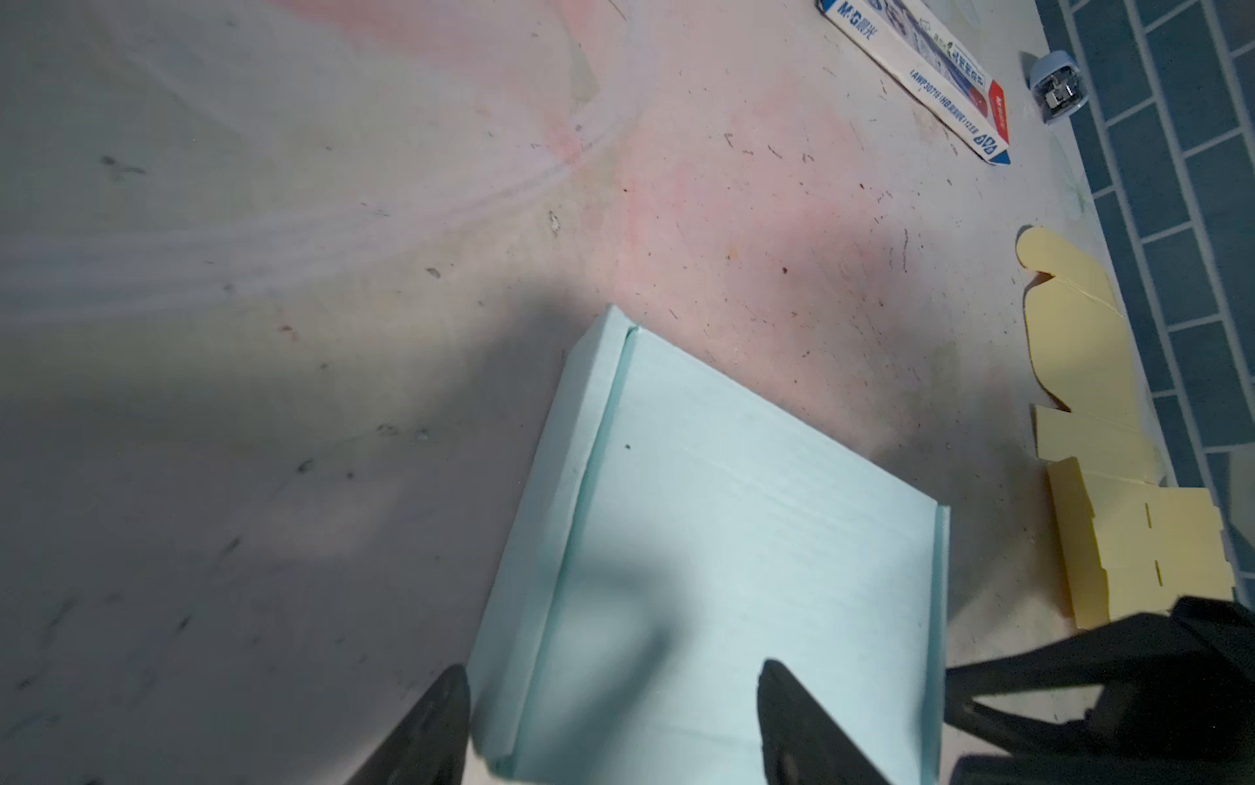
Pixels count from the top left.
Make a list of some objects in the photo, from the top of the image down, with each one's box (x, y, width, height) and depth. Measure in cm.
pencil sharpener: [1029, 50, 59, 74], 40.9 cm
yellow cardboard box: [1017, 228, 216, 401], 36.5 cm
light blue box: [468, 307, 481, 478], 11.6 cm

